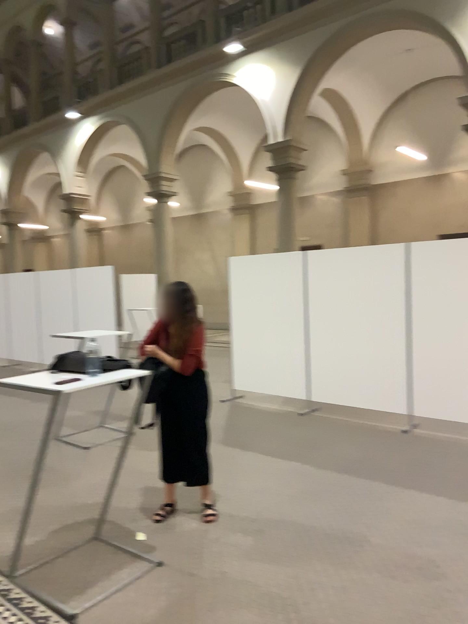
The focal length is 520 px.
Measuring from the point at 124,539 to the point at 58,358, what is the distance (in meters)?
1.18

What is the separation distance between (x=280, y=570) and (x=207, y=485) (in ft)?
2.88

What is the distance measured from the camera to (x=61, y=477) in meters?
4.20

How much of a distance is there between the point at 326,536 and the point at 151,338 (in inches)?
65.2

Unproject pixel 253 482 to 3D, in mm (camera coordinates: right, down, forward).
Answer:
(158, 1367, 4008)

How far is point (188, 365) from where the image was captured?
331 cm

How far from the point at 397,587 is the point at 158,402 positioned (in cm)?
171

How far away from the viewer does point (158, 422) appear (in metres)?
3.47

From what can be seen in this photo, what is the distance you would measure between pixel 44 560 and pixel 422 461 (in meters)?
3.02

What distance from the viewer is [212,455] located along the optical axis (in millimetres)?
4625

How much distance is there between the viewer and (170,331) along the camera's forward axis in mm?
3396

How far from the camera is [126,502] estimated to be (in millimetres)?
3730

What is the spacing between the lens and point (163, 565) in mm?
2879

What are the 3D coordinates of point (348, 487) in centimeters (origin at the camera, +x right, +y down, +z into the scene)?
(86, 136, 387)

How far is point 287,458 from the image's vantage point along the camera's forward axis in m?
4.51

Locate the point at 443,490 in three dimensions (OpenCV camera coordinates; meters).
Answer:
(1.54, 1.35, 3.80)

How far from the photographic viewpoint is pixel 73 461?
4.59 meters
